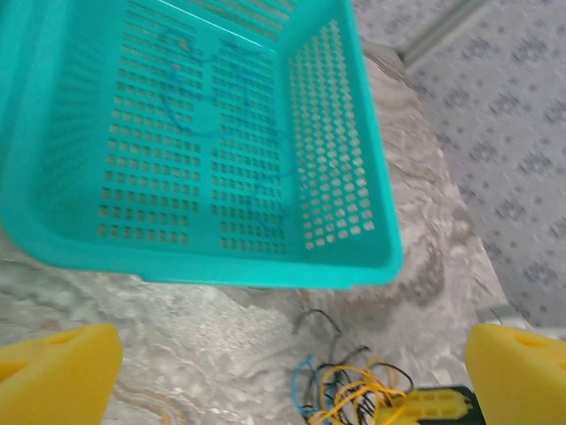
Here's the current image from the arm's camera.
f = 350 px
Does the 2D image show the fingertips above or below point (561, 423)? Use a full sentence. The fingertips appear above point (561, 423) in the 2D image.
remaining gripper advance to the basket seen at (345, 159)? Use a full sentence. Counting only the direction the gripper points, the basket seen at (345, 159) is ahead of the jaw tips by 255 mm.
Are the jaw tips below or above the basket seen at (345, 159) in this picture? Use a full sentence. The jaw tips appear below the basket seen at (345, 159) in the picture.
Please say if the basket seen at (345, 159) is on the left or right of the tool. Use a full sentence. With respect to the fingers, the basket seen at (345, 159) is located on the right.
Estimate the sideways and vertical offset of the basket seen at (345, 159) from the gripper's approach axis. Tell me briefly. Shift 51 mm right and 26 mm down.
